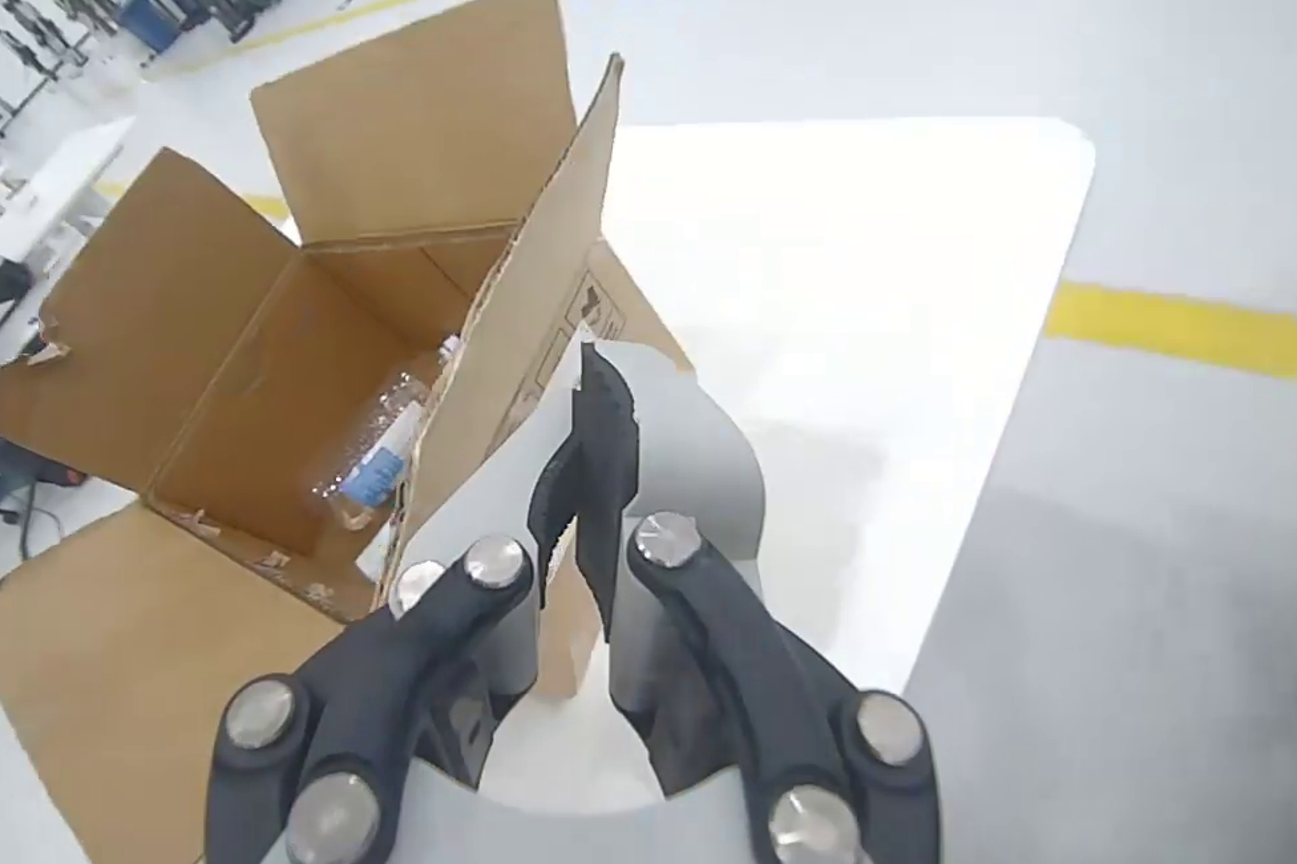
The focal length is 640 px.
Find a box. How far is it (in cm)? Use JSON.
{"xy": [199, 354], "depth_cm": 47.5}
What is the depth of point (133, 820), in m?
0.23
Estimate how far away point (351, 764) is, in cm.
6.3
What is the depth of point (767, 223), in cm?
49.9
